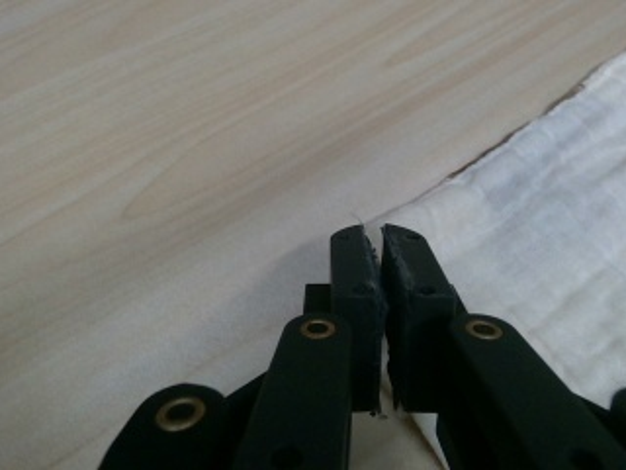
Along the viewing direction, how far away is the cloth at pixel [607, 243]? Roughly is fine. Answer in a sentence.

The distance from the camera to the cloth at pixel [607, 243] comes out to 5 inches.

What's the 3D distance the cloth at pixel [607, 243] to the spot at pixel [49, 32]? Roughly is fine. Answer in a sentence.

The cloth at pixel [607, 243] and the spot at pixel [49, 32] sit about 8 inches from each other.

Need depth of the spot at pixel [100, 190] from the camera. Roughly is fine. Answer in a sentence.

The distance from the camera to the spot at pixel [100, 190] is 5 inches.

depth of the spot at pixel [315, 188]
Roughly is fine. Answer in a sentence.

The distance from the camera to the spot at pixel [315, 188] is 5 inches.

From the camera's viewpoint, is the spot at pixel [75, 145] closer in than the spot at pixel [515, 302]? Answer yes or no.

No

